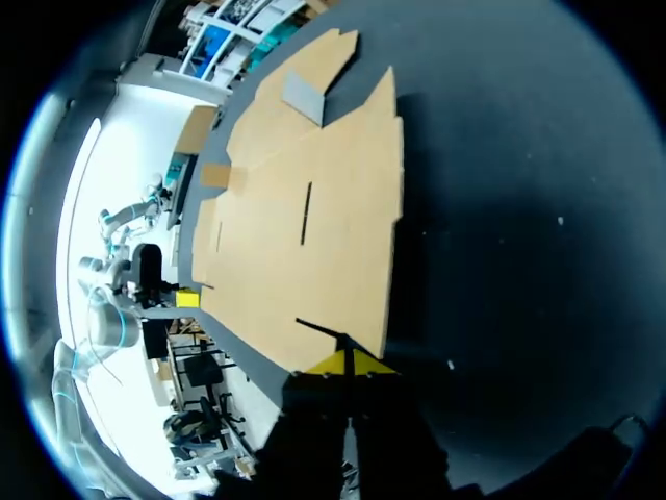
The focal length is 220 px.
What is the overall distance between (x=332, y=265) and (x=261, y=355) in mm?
117

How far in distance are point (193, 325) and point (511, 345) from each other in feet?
8.403

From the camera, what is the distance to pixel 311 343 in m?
0.119

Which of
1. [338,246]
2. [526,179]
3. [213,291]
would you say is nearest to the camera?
[526,179]

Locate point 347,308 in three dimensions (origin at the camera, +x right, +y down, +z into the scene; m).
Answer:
(-0.001, 0.020, 0.105)

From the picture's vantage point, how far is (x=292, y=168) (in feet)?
0.514

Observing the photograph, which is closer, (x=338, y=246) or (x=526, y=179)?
(x=526, y=179)

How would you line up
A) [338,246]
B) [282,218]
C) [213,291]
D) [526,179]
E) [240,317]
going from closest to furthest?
[526,179] → [338,246] → [282,218] → [240,317] → [213,291]

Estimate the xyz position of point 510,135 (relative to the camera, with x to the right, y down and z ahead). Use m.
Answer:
(0.072, -0.059, 0.064)

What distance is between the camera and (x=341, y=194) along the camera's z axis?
11.8 centimetres

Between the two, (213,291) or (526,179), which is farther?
(213,291)

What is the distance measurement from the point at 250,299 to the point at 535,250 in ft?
0.664

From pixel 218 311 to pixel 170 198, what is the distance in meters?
1.709

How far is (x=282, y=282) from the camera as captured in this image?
0.150m

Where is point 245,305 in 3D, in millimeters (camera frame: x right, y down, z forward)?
(-98, 36, 187)

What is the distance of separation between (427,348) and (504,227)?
0.196ft

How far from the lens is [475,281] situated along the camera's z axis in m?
0.076

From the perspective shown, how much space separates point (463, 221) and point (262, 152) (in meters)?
0.212

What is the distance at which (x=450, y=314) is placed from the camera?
0.266ft

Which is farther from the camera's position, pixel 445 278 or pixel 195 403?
pixel 195 403

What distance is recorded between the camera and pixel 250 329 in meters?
0.177

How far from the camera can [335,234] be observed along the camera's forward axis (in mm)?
119

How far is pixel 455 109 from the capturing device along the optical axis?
0.080 metres
